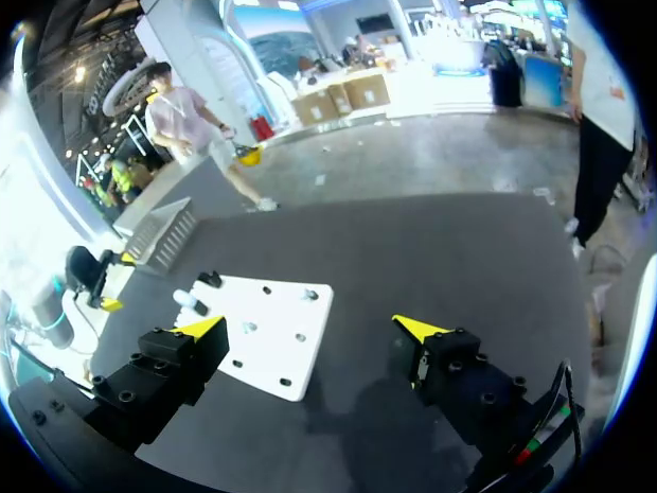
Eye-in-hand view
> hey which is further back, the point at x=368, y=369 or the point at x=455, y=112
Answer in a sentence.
It's the point at x=455, y=112.
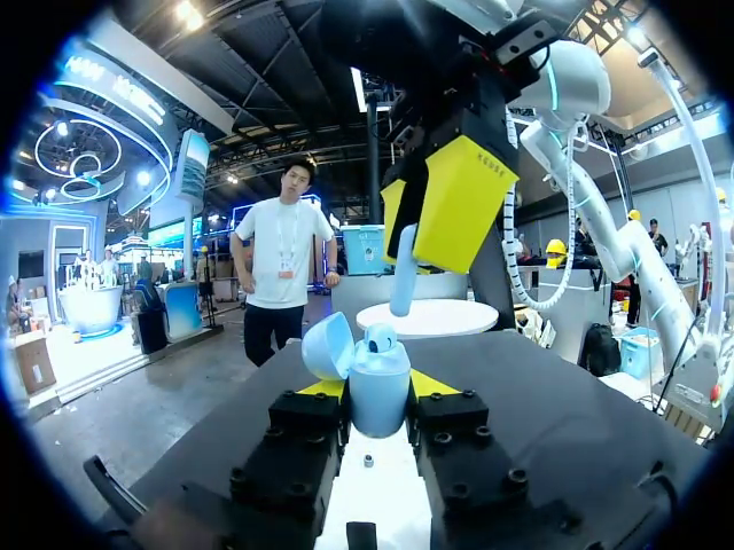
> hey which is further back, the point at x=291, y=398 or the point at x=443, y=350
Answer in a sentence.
It's the point at x=443, y=350.
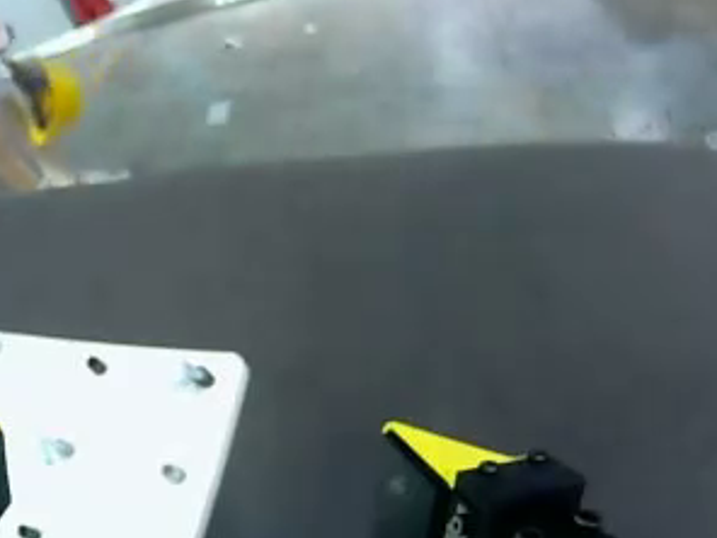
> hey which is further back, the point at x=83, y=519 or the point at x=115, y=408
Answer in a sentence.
It's the point at x=115, y=408.
